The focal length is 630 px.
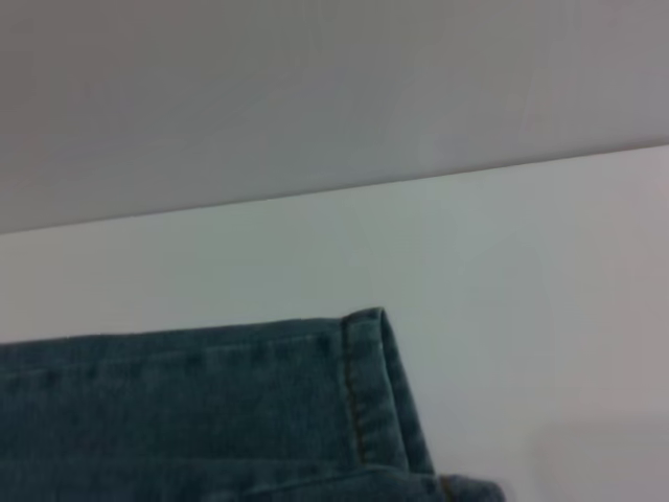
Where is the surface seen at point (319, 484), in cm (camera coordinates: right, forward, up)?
(-0.9, 25.8, -9.4)

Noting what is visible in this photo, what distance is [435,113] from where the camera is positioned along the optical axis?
33.7 cm

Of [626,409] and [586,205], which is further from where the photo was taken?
[586,205]

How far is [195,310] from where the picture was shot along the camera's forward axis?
0.326 metres

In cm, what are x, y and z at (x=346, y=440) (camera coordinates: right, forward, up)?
(0.2, 26.9, -8.0)

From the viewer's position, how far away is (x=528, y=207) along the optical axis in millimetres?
342

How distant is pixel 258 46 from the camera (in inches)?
11.73

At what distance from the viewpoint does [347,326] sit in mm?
303

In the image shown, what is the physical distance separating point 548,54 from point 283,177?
156mm

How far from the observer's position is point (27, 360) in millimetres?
317

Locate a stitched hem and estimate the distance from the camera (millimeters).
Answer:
(361, 397), 280 millimeters

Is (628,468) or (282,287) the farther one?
(282,287)

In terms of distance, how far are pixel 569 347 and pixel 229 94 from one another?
0.203 m

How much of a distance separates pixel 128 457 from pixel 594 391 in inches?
7.95

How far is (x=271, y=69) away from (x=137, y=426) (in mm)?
178

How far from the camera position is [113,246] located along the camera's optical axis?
0.365 meters

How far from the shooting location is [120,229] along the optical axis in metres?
0.373

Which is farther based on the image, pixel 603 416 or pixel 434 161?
pixel 434 161
